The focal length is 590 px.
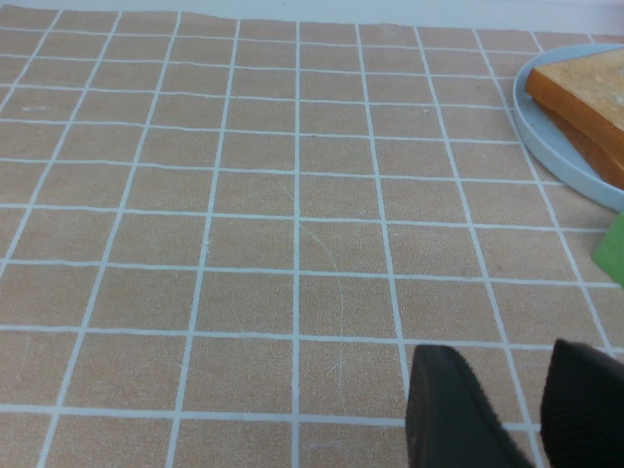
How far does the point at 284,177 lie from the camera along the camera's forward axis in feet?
1.10

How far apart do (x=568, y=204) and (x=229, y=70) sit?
9.37 inches

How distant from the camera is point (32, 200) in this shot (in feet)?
1.01

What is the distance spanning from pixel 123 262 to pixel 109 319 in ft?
0.11

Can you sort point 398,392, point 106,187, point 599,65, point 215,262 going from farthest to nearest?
1. point 599,65
2. point 106,187
3. point 215,262
4. point 398,392

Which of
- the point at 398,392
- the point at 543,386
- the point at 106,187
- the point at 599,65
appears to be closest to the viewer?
the point at 543,386

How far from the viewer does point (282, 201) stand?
1.055ft

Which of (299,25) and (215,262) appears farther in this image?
(299,25)

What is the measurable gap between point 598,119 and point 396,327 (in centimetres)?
19.2

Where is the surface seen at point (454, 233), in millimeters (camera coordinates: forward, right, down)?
(315, 75, 0)

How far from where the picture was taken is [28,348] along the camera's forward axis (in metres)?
0.24

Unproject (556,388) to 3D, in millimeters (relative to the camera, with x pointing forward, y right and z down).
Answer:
(111, 45, 28)

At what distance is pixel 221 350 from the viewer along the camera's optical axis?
0.25 metres

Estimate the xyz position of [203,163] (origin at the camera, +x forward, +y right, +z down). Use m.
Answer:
(0.340, -0.064, -0.041)

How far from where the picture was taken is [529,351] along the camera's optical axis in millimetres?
265

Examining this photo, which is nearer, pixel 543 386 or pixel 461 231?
pixel 543 386

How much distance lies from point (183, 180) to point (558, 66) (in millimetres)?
253

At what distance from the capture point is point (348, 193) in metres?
0.33

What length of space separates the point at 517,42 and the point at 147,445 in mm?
412

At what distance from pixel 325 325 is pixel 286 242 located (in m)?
0.05

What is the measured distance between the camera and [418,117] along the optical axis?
39.0cm

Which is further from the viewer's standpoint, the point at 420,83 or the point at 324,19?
the point at 324,19

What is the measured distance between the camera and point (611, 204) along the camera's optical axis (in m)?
0.33
